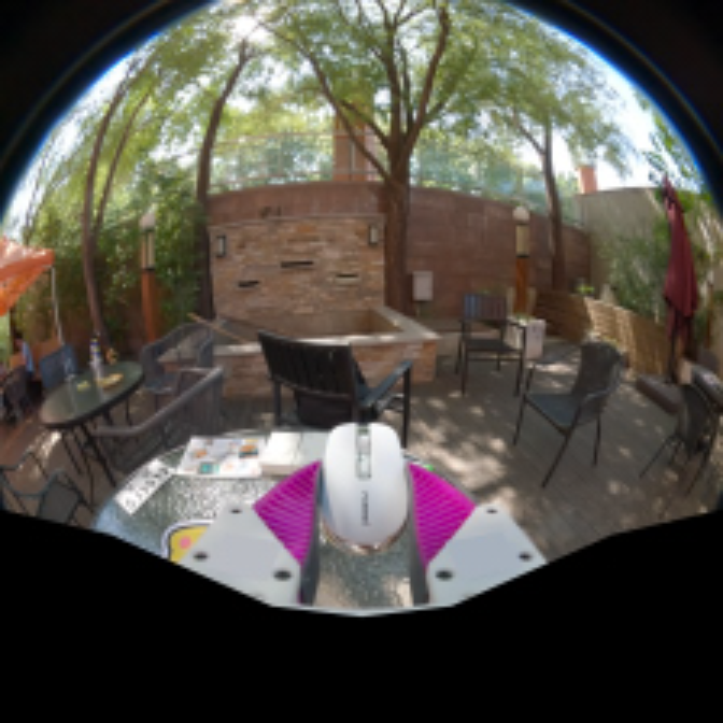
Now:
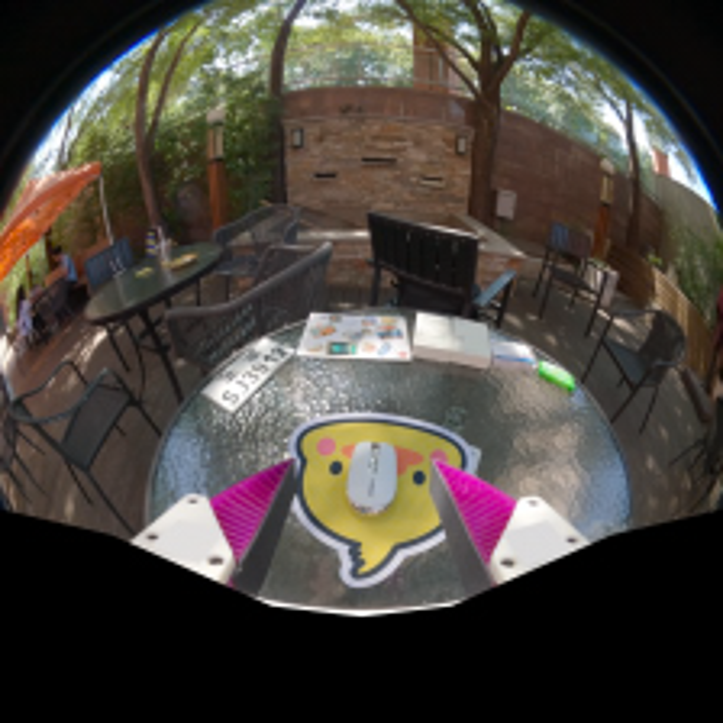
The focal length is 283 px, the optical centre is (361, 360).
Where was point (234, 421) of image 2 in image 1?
[131, 521]
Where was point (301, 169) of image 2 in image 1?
[225, 278]
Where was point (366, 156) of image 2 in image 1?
[284, 261]
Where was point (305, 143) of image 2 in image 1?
[227, 251]
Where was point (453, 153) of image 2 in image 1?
[366, 245]
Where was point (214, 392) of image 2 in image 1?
[121, 498]
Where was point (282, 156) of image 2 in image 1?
[208, 265]
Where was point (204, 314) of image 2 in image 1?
[123, 435]
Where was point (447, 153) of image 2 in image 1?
[360, 246]
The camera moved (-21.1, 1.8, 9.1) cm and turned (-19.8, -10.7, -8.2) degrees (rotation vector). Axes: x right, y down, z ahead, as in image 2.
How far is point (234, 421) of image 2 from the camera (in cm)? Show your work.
Match in image 1: (131, 521)
Lens distortion: too large to triangulate
Depth ~ 38.7 cm
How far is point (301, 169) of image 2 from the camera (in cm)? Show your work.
Match in image 1: (225, 278)
Lens distortion: too large to triangulate
Depth ~ 319.5 cm
